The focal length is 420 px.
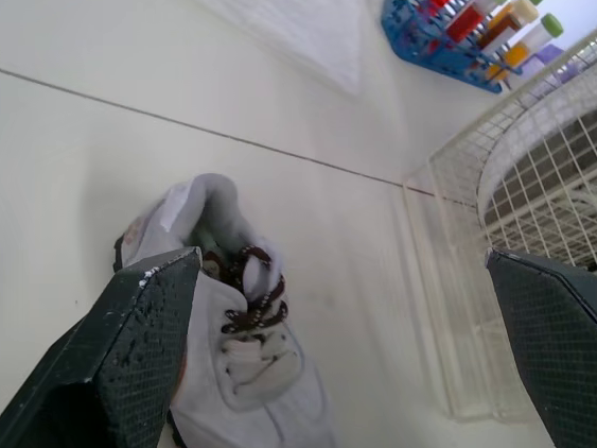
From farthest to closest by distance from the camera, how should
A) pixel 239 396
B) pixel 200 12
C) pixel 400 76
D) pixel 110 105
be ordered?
pixel 400 76 > pixel 200 12 > pixel 110 105 > pixel 239 396

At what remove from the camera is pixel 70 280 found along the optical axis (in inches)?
7.93

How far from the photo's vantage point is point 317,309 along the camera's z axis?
11.02 inches

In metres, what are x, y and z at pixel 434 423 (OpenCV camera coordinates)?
(0.095, 0.139, 0.285)

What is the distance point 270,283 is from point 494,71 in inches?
22.66

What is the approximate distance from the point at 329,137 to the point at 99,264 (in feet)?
0.763

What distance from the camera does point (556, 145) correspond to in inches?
11.87

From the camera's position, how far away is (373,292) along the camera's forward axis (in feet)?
1.040

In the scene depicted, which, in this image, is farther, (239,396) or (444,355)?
(444,355)

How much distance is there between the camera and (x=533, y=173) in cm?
31.2

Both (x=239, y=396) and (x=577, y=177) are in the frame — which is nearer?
(x=239, y=396)

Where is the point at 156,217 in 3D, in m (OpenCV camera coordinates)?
(-0.067, -0.003, 0.198)

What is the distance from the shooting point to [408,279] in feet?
1.138

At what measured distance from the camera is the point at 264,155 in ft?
1.060

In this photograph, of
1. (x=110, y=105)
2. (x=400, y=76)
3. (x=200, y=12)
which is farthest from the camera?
(x=400, y=76)

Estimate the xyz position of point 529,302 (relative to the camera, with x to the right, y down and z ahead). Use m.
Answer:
(0.047, 0.016, 0.083)

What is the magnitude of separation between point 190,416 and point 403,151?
0.333 m

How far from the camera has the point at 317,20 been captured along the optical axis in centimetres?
46.1

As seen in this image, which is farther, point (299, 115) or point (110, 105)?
point (299, 115)

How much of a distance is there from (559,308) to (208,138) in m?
0.262

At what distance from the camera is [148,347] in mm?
73

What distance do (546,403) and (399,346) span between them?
23.6 centimetres

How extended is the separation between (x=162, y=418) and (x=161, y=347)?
0.014m
